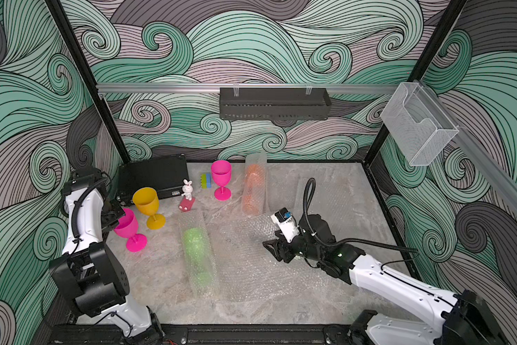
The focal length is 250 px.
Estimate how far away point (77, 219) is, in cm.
50.3
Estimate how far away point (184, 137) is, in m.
1.193
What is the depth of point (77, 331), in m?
0.784
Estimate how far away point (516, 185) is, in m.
0.609
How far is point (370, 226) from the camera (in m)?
1.006
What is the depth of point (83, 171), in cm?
67.5
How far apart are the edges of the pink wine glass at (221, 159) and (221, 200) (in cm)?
19.1
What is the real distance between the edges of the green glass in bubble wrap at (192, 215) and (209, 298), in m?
0.286
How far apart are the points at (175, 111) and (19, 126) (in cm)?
52.9
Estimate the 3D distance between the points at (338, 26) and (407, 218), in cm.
75.7
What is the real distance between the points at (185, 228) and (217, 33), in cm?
68.0
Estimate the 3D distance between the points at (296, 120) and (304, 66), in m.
0.244
